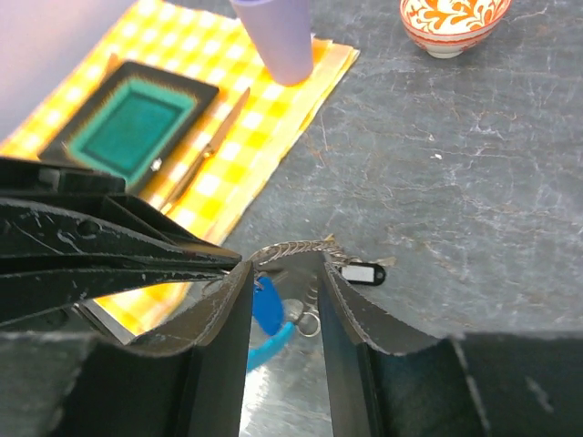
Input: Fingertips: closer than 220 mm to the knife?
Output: No.
